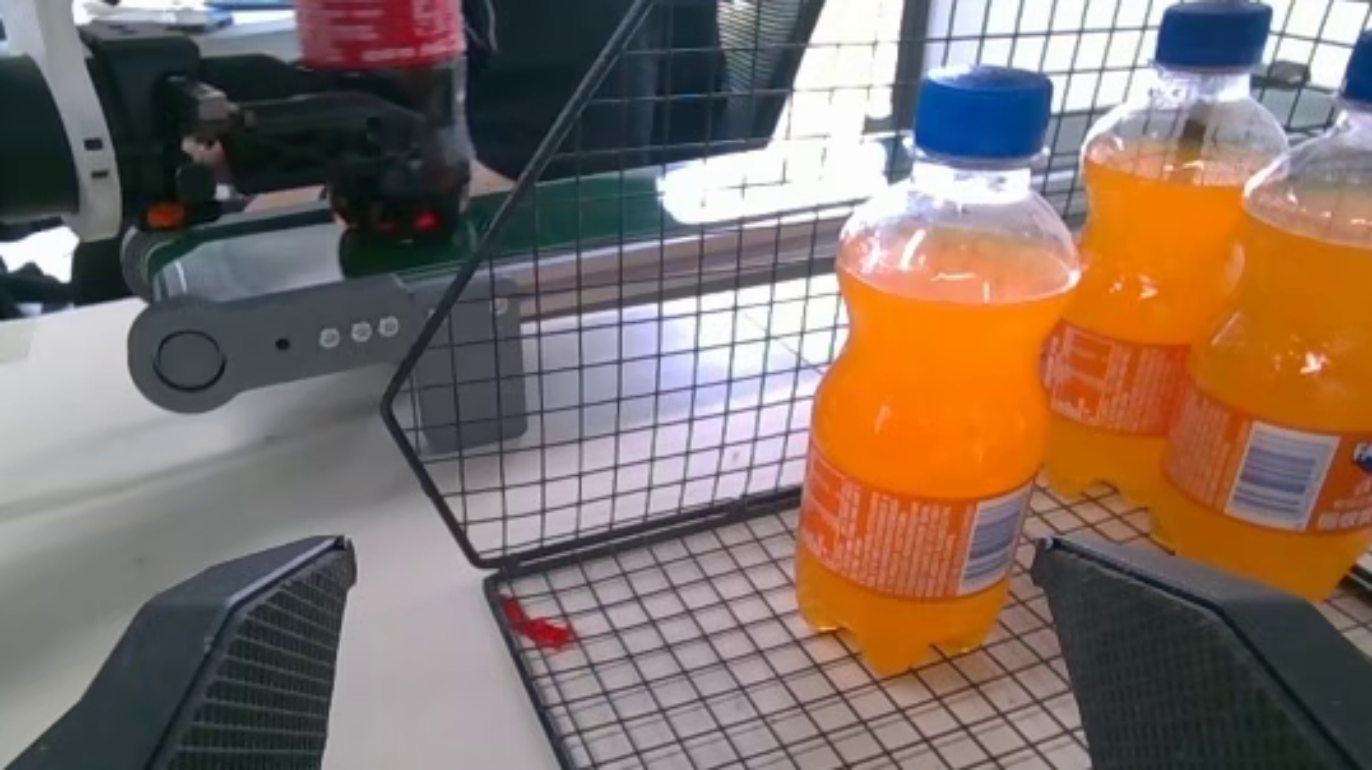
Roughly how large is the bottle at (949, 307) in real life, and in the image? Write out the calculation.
Actual size ≈ 16.2 cm
Opposite edges: (891, 670), (988, 66)
Size in pixels = √((988 − 891)² + (670 − 66)²) = 612 px
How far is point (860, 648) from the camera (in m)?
0.30
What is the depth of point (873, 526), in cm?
27.0
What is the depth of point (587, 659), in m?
0.31
